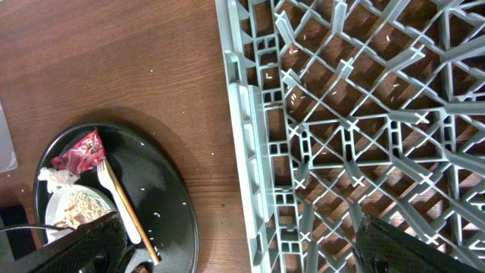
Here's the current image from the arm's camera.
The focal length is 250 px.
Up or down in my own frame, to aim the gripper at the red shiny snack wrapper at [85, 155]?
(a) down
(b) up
(a)
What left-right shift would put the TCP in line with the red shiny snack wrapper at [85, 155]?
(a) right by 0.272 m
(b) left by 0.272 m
(b)
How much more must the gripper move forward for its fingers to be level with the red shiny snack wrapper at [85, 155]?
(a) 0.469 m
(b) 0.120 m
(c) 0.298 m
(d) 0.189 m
(c)
